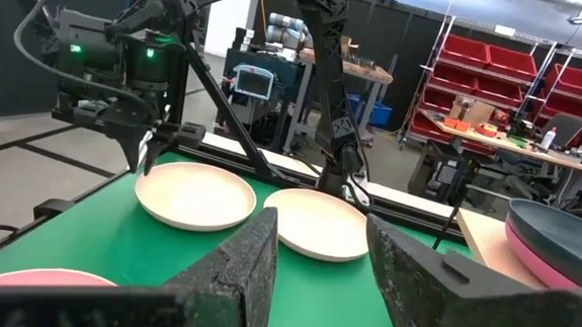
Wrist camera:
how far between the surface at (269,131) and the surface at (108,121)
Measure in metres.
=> 2.46 meters.
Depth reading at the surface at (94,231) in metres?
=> 0.42 meters.
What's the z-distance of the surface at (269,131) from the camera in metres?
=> 2.87 meters.
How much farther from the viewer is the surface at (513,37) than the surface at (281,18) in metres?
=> 1.17 meters.
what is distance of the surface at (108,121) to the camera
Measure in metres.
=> 0.42 meters.
